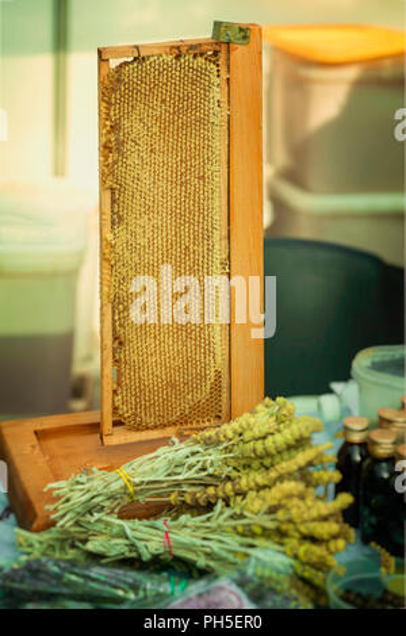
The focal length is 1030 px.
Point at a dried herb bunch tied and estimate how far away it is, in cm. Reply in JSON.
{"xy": [213, 501], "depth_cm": 97.2}
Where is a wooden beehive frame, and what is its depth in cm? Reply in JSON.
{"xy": [233, 213], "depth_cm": 118.2}
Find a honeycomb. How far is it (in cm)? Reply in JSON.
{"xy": [167, 232], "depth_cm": 117.4}
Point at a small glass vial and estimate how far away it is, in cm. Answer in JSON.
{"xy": [378, 487], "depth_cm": 97.0}
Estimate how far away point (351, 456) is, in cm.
103.5
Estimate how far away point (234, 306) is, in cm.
119.7
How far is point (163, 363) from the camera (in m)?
1.20
